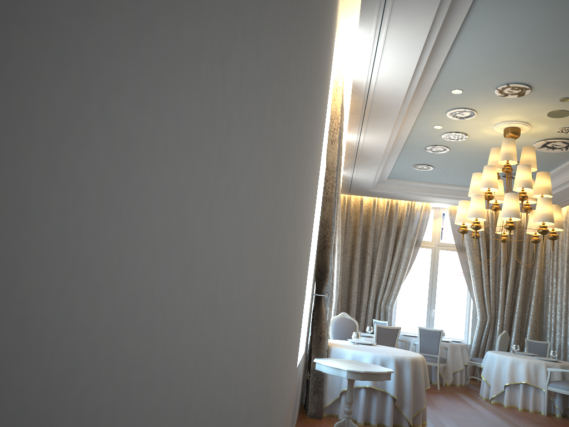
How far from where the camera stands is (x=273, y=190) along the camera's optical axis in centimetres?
160

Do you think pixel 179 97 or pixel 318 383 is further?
pixel 318 383

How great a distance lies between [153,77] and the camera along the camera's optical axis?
546mm

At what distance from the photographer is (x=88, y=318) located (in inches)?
18.0

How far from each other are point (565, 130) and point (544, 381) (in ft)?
13.3

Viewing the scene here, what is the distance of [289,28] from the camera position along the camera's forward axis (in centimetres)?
157

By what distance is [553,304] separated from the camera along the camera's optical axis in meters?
11.1

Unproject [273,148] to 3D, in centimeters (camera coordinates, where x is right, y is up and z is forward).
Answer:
(-3, 20, 152)

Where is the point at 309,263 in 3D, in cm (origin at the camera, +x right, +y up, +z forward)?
(30, -60, 591)

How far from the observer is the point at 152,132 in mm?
560

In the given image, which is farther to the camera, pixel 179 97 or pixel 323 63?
pixel 323 63

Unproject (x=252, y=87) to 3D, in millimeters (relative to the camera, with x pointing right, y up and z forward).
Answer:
(-71, 279, 1094)

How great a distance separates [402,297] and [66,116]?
19058 mm

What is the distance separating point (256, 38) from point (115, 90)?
2.23 feet

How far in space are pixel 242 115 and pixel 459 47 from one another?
16.9 feet

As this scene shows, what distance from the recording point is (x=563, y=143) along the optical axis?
7.83 metres

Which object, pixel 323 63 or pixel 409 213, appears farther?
pixel 409 213

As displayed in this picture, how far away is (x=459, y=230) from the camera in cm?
741

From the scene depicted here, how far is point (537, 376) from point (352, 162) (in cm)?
488

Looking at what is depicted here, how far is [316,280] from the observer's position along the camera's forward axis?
6.34 meters

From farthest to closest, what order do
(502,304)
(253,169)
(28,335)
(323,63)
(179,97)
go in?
(502,304)
(323,63)
(253,169)
(179,97)
(28,335)

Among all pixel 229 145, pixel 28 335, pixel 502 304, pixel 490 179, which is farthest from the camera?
pixel 502 304

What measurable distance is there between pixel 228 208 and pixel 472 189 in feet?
23.5
